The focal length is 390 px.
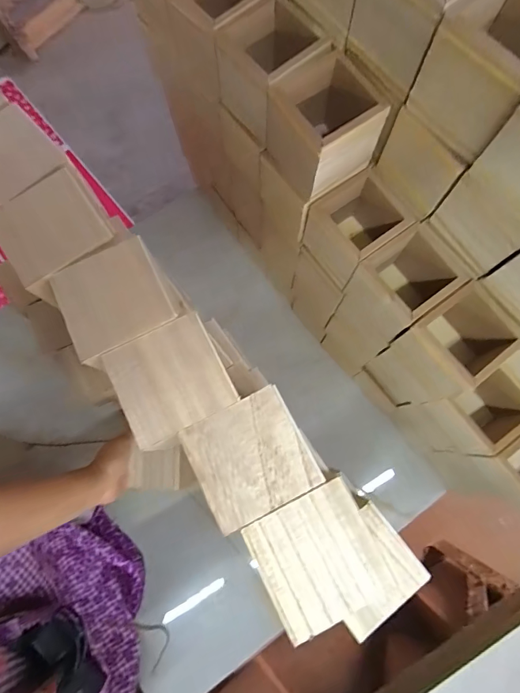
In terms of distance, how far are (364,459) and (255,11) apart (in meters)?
0.701

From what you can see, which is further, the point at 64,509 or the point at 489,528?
the point at 489,528

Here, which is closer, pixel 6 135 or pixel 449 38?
pixel 449 38

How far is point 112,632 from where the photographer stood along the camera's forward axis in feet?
2.214

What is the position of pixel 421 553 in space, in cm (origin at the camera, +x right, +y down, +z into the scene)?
(49.9, 63.7, 121.6)

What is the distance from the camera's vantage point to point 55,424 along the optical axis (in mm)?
778

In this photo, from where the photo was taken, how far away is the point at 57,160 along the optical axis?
1.255 ft

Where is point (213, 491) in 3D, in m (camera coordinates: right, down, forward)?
(-0.037, 0.113, 0.308)

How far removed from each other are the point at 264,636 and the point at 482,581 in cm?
54.3

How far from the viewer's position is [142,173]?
4.628ft

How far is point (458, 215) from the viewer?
0.430 meters

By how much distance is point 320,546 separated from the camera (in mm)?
300

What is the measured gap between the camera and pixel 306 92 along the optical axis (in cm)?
42.2

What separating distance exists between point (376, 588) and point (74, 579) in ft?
1.967

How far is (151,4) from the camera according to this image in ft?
1.554

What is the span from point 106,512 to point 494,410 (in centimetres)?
68.1

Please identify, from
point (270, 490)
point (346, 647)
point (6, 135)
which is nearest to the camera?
point (270, 490)

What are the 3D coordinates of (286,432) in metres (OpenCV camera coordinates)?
(0.022, 0.069, 0.317)

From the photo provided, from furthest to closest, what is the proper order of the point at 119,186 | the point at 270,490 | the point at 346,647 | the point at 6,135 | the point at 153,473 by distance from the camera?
the point at 119,186
the point at 346,647
the point at 153,473
the point at 6,135
the point at 270,490

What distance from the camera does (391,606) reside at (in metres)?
0.366

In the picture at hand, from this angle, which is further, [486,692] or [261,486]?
[486,692]

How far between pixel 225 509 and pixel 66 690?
0.357 m

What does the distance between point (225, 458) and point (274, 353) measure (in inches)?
20.66
